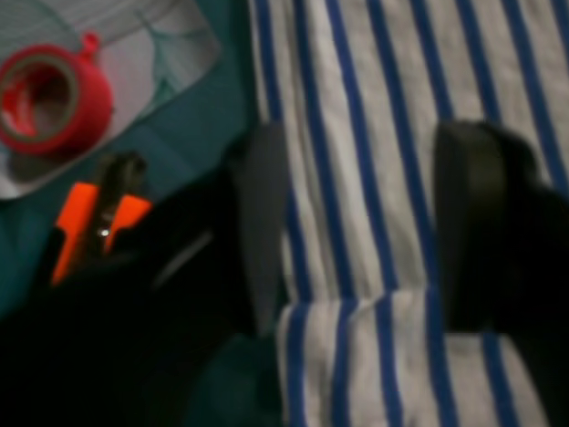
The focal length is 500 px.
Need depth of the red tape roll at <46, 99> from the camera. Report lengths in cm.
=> 24.4
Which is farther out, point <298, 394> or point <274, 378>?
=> point <274, 378>
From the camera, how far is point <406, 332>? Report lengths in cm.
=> 16.6
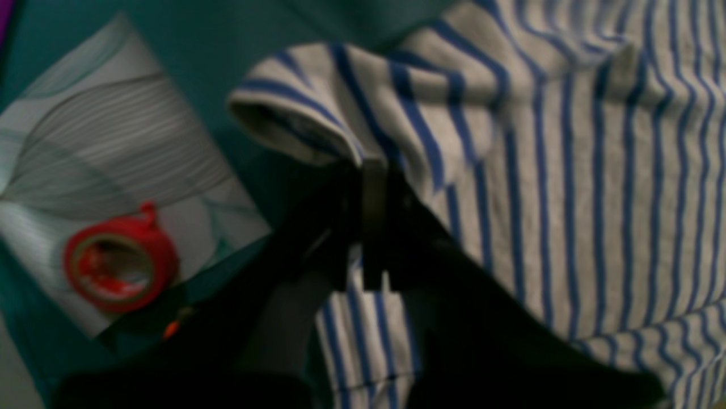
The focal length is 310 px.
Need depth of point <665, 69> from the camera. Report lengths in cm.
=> 15.1
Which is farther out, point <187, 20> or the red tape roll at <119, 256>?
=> red tape roll at <119, 256>
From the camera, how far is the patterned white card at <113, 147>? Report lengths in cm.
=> 15.2
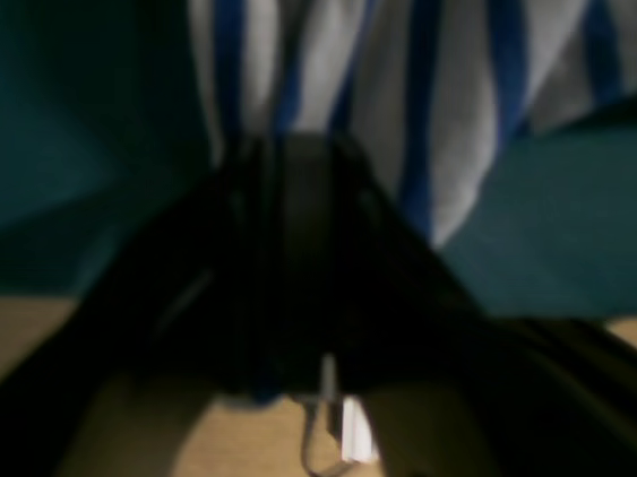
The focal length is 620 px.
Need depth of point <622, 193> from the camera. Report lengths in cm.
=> 15.1
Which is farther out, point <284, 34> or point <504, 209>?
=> point <504, 209>
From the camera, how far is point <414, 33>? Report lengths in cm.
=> 12.6
